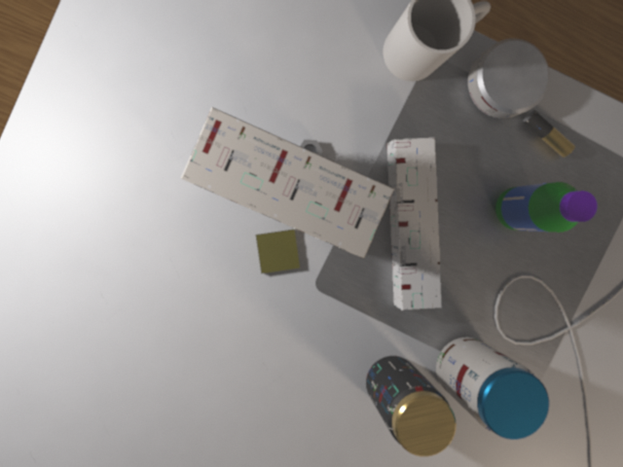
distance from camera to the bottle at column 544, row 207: 516 mm
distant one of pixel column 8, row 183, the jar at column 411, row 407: Pixel column 8, row 183
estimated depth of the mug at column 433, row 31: 587 mm
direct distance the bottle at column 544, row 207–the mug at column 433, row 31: 240 mm
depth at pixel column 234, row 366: 591 mm
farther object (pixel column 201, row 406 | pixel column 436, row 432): Pixel column 201, row 406
